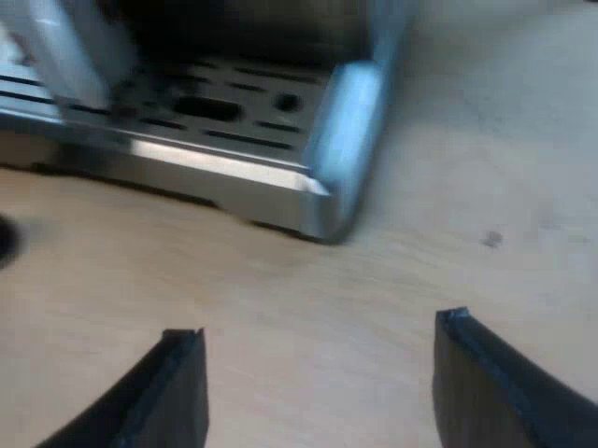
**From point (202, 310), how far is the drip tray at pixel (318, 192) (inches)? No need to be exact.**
4 inches

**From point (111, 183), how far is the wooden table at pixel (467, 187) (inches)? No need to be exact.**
11 inches

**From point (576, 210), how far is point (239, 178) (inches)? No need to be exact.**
9 inches

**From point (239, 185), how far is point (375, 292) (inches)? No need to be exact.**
4 inches

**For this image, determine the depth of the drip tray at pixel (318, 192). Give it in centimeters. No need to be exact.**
36 centimeters

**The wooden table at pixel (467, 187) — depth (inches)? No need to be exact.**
16 inches

